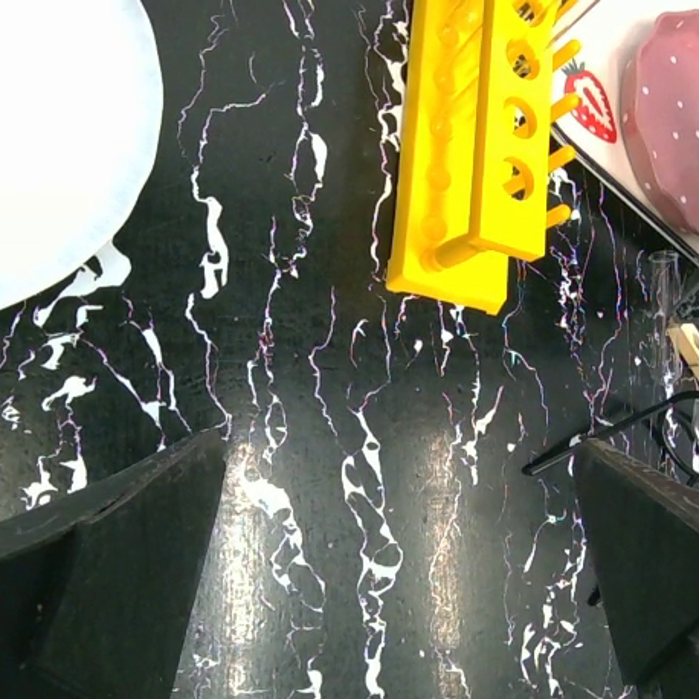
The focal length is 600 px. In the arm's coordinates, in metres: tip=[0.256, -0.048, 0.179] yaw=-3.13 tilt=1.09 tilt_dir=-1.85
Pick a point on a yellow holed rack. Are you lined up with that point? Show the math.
Yellow holed rack: at (508, 64)
Spot straight below the gripper: (238, 452)
Error right in the image: about 0.098 m
Error up in the image: about 0.188 m
Image right, in the arm's axes = (cos(yaw), sin(yaw)) = (cos(-3.13), sin(-3.13)) = (-1.000, -0.012)
Image up, in the arm's axes = (-sin(yaw), cos(yaw)) = (0.012, -1.000)
Move = error right * image right + error up * image up = 0.098 * (-1.000, -0.012) + 0.188 * (0.012, -1.000) = (-0.096, -0.189) m
New position = tip + move = (0.256, -0.048) + (-0.096, -0.189) = (0.160, -0.237) m
Length of the move = sqrt((-0.096)^2 + (-0.189)^2) = 0.212 m
Lined up (within 0.02 m)? 0.212 >= 0.02, so no
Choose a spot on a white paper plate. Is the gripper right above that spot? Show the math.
White paper plate: at (41, 90)
Spot straight below the gripper: (238, 452)
Error right in the image: about -0.097 m
Error up in the image: about 0.151 m
Image right, in the arm's axes = (cos(yaw), sin(yaw)) = (cos(-3.13), sin(-3.13)) = (-1.000, -0.012)
Image up, in the arm's axes = (-sin(yaw), cos(yaw)) = (0.012, -1.000)
Move = error right * image right + error up * image up = -0.097 * (-1.000, -0.012) + 0.151 * (0.012, -1.000) = (0.099, -0.150) m
New position = tip + move = (0.256, -0.048) + (0.099, -0.150) = (0.355, -0.198) m
Length of the move = sqrt(0.099^2 + (-0.150)^2) = 0.180 m
Lined up (within 0.02 m)? 0.180 >= 0.02, so no
